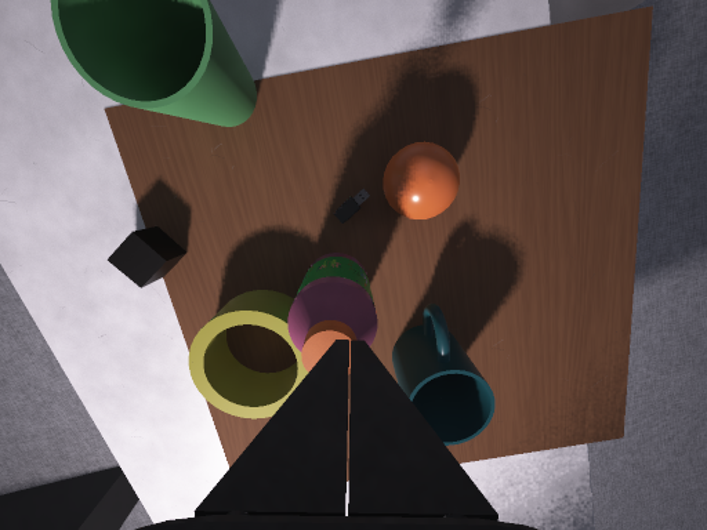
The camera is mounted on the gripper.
Q1. The cube at 147,256 is how far from the camera?
A1. About 23.7 cm

Q2. Who is nearer to the camera, pixel 83,505 or the bottle at 332,307?
A2. The bottle at 332,307

Q3. Where along the depth axis is the plug at 351,206, counting from the camera?
A3. About 25.0 cm

Q4. Is it the mug at 448,394 or the cup at 158,57 that's closer to the camera?
A4. The cup

Q5. How far off is the ball at 421,181 from the plug at 351,206?
A5. About 6.6 cm

